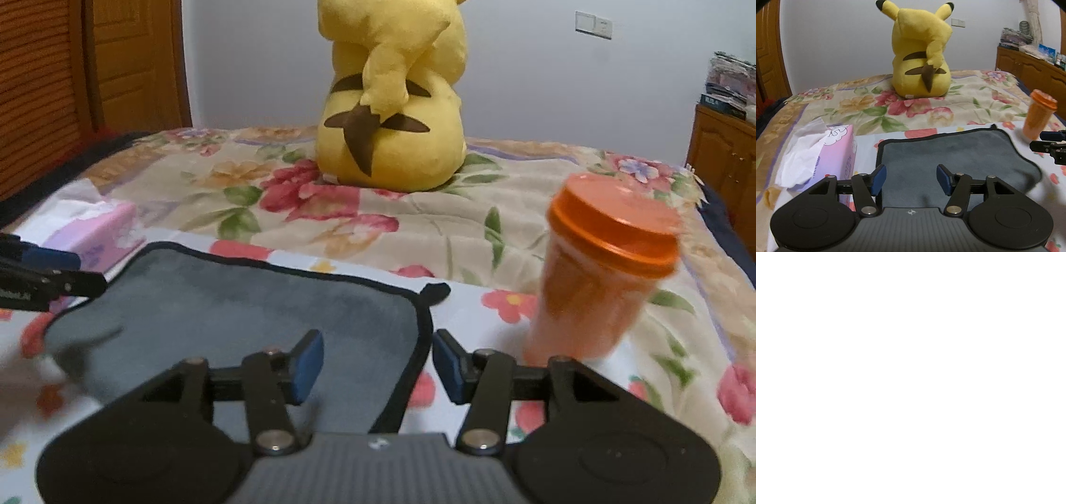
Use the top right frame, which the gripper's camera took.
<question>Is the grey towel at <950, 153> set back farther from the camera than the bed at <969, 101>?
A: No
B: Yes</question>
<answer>A</answer>
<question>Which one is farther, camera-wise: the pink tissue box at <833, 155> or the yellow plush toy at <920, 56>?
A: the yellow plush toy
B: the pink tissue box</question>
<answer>A</answer>
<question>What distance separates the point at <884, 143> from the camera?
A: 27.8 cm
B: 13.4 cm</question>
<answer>A</answer>
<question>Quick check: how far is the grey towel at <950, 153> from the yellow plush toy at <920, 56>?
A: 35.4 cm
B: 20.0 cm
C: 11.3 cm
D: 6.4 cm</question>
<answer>A</answer>
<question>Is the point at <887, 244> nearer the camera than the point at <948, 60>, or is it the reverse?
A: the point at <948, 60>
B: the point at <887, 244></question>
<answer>B</answer>
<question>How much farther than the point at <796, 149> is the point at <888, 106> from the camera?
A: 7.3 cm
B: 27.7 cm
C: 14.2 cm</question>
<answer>B</answer>
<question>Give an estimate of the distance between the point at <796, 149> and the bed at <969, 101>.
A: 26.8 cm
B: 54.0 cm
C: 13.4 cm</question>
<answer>B</answer>
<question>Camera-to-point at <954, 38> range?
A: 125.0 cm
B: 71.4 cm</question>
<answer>A</answer>
